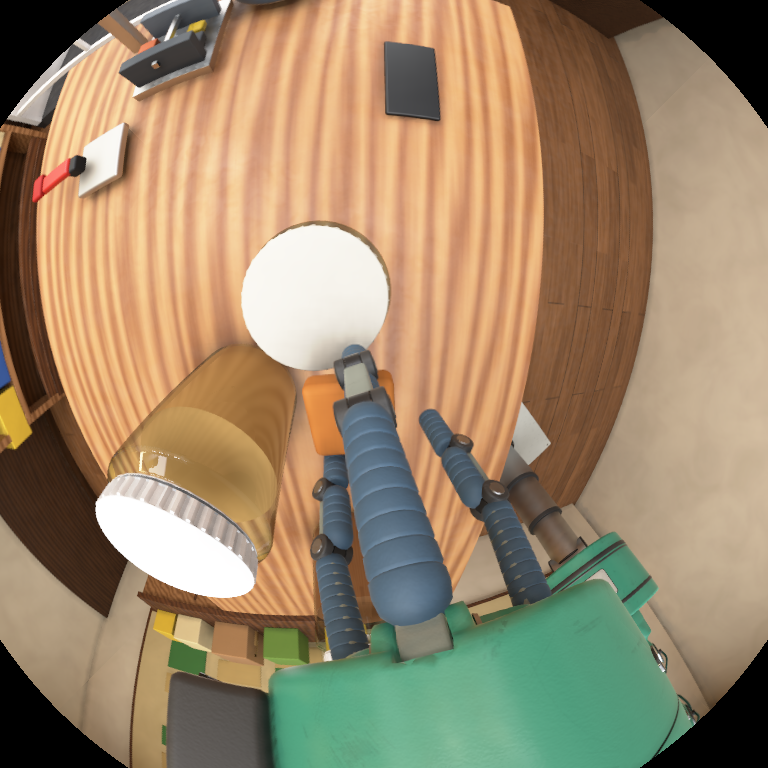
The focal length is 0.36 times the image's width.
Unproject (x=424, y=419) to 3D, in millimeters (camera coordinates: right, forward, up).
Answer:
(27, 185, -24)

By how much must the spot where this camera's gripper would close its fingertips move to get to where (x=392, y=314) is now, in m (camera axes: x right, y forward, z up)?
(0.017, 0.200, 0.118)

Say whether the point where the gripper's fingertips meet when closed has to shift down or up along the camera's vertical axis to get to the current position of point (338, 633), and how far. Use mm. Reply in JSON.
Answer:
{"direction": "down", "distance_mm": 73}

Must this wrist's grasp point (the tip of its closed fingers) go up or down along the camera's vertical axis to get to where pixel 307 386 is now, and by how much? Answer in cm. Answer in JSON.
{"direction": "up", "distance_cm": 2.1}

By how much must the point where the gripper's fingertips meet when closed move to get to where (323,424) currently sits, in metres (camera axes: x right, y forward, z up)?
(-0.031, -0.014, -0.001)

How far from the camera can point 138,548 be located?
12.7 cm

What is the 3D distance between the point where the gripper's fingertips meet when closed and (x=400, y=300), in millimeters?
238

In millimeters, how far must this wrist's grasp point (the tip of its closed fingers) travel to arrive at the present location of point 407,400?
265

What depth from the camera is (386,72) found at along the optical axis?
20.8 cm

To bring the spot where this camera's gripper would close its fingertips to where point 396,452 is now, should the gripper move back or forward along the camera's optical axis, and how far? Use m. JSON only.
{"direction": "back", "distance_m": 0.108}

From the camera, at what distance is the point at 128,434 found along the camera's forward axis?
0.370 m

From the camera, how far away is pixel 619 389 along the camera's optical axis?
1.672 meters

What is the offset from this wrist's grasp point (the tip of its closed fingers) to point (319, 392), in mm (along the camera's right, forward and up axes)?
(-31, -24, 18)

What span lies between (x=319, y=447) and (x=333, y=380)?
0.149 ft

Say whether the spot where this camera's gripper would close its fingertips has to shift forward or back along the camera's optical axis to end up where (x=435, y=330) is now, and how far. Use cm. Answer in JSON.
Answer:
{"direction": "forward", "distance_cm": 22.0}

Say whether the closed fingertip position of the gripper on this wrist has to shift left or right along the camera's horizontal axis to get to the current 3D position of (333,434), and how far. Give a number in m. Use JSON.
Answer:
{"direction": "left", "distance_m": 0.026}

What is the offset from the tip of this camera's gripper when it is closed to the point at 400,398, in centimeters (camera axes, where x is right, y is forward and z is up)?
(3.1, 25.8, 0.0)

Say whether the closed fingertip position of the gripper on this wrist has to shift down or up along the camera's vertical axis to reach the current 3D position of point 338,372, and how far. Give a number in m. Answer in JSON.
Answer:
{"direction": "up", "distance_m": 0.028}

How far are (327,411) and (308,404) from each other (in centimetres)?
1.2

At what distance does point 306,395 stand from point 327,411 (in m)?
0.015
